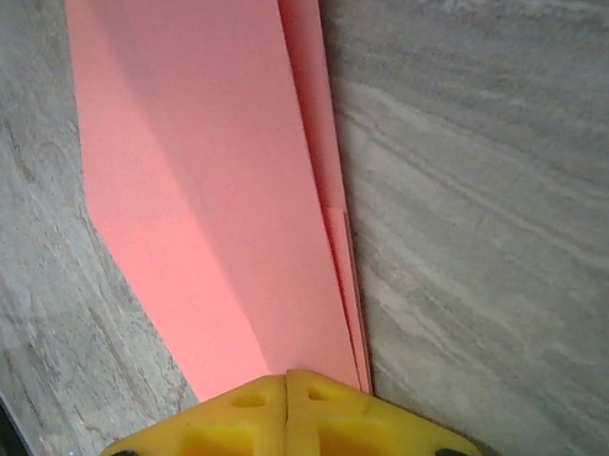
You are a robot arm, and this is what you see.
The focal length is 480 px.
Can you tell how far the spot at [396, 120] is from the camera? Roughly 7.0 centimeters from the viewpoint.
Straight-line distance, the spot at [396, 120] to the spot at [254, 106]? approx 2.8 centimeters
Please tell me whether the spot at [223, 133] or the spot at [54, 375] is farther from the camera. The spot at [54, 375] is further.
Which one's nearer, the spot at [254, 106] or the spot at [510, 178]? The spot at [510, 178] is in front.
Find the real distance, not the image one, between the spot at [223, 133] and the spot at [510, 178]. About 5.5 centimeters.
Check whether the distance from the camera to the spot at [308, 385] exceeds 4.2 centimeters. Yes.
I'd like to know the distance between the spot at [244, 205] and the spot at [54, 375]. roughly 17.1 centimeters
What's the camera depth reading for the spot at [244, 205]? The camera is 9.4 centimeters from the spot at [244, 205].
